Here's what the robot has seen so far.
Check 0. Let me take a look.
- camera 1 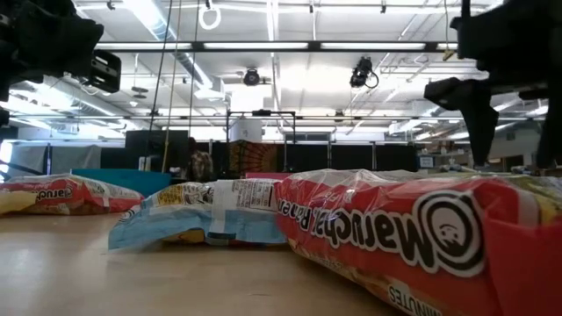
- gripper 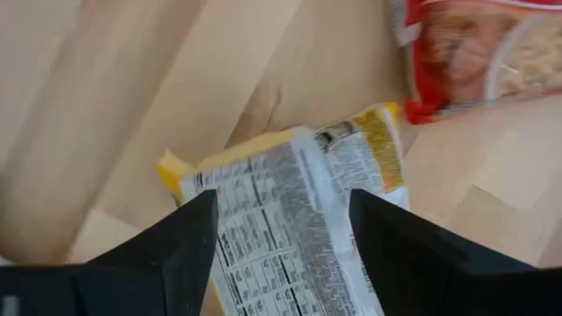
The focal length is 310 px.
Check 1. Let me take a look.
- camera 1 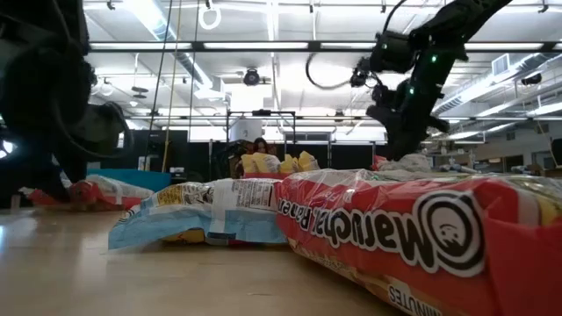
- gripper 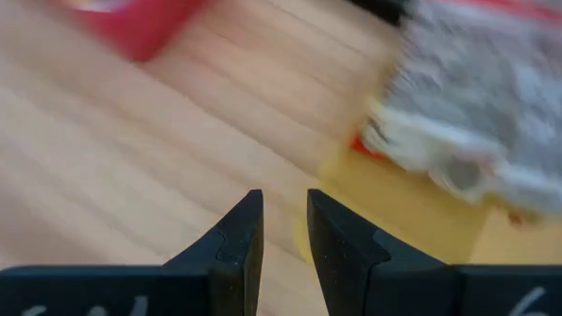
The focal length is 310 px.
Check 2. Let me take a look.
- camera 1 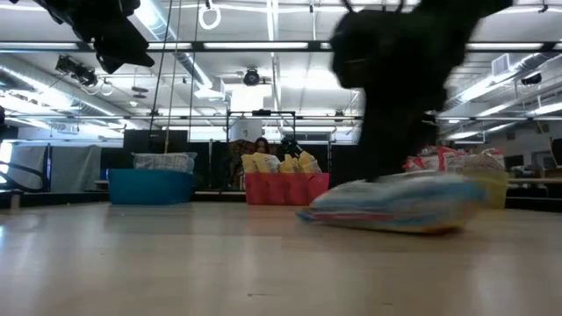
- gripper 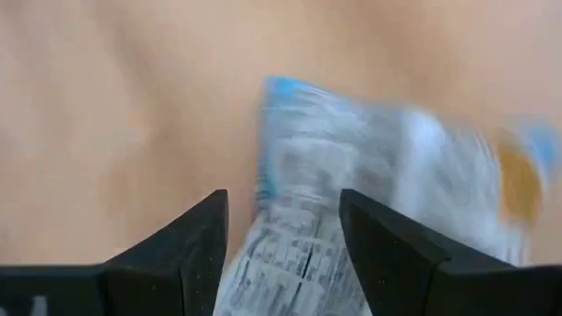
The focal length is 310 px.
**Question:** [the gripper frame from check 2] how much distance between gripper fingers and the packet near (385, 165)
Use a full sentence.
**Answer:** From the fingertips, the distance to the packet near (385, 165) comes to 5.5 cm.

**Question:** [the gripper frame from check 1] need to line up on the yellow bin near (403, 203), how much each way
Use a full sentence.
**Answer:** The end effector points straight at the yellow bin near (403, 203) after shifting 8.8 cm right and 5.3 cm down.

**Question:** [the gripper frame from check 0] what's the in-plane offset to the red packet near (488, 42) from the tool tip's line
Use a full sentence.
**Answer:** To line the gripper up with the red packet near (488, 42), it should move 8.6 cm right and 5.2 cm up.

